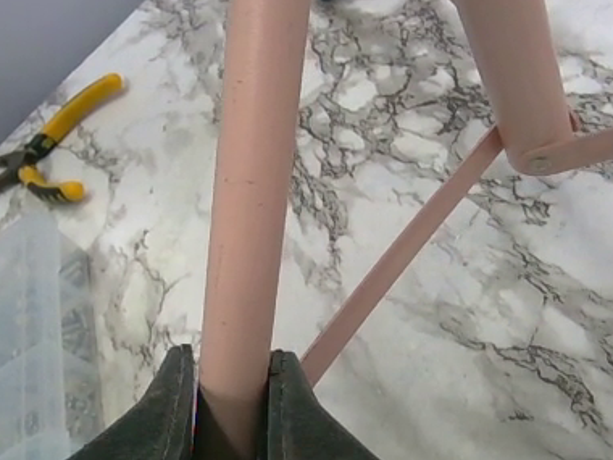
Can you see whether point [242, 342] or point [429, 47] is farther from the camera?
point [429, 47]
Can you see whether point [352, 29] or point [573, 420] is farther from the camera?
point [352, 29]
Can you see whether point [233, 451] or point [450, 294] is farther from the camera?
point [450, 294]
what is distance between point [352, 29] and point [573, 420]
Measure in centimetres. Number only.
26.3
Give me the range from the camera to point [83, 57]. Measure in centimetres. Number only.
59.9
